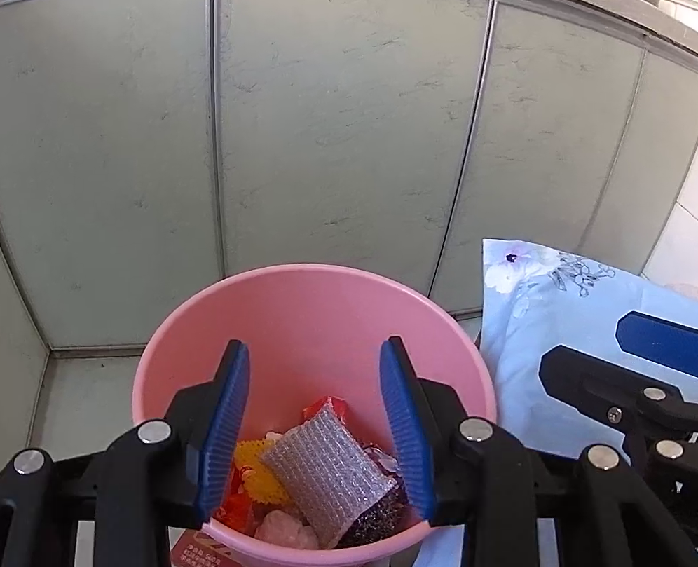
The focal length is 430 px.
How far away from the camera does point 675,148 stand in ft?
2.678

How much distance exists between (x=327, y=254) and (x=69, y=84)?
489mm

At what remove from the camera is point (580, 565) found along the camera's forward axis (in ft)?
0.185

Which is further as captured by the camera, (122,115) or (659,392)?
(122,115)

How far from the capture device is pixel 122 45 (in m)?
0.422

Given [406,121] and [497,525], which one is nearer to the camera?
[497,525]

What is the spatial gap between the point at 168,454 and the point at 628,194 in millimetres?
1083

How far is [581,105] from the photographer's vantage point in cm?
66.4

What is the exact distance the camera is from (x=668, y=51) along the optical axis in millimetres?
626

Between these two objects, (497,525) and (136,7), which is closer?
(497,525)

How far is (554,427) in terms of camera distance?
0.251 meters

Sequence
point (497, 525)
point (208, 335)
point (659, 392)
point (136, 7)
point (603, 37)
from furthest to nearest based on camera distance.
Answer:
point (603, 37)
point (136, 7)
point (208, 335)
point (659, 392)
point (497, 525)

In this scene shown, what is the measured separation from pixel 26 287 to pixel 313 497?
61.9 centimetres

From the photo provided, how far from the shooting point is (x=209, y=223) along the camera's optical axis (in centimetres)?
63.1

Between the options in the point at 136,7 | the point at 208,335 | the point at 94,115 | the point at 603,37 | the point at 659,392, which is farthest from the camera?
the point at 603,37

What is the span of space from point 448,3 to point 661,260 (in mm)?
1009

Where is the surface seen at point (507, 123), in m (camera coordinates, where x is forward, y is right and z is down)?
(0.651, 0.268, -0.259)

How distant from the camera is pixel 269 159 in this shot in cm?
59.0

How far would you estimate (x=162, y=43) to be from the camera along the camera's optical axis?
0.439 m

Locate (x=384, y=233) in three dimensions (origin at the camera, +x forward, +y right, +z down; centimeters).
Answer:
(73.4, 6.1, -8.5)

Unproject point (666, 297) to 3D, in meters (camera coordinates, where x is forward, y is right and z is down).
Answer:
(0.351, 0.322, 0.023)

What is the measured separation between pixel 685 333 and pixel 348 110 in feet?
1.725

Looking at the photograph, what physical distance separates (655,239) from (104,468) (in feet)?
4.454
